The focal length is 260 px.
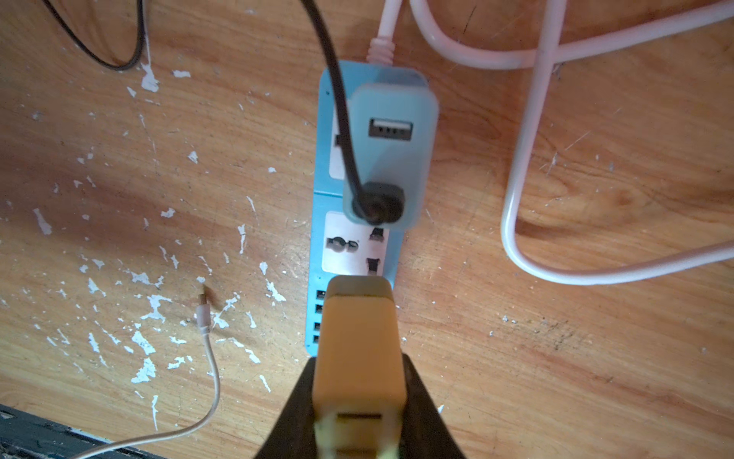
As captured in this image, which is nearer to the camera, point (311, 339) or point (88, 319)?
point (311, 339)

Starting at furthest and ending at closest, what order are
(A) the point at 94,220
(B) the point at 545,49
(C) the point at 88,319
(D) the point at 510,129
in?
(C) the point at 88,319 → (A) the point at 94,220 → (D) the point at 510,129 → (B) the point at 545,49

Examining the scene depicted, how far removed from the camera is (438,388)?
20.8cm

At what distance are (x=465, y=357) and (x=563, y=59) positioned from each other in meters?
0.185

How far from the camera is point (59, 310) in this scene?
0.216m

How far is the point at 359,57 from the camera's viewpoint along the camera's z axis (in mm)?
135

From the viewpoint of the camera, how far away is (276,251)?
0.587ft

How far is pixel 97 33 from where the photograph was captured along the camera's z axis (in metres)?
0.143

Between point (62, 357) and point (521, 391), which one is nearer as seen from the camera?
point (521, 391)

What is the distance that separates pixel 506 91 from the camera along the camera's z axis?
0.135 metres

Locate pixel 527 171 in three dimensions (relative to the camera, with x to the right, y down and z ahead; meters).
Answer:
(0.097, -0.028, 0.148)

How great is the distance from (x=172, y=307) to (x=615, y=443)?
0.374 metres

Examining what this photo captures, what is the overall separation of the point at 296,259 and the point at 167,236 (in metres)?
0.094

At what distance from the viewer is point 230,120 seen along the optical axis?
0.152m

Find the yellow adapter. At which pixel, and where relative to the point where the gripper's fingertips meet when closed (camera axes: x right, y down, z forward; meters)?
[357,337], offset (-0.001, -0.019, -0.019)

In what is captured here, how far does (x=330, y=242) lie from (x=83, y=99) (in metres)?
0.173

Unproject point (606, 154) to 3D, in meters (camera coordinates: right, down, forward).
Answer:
(0.136, -0.035, 0.141)

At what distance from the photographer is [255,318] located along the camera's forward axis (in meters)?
0.200
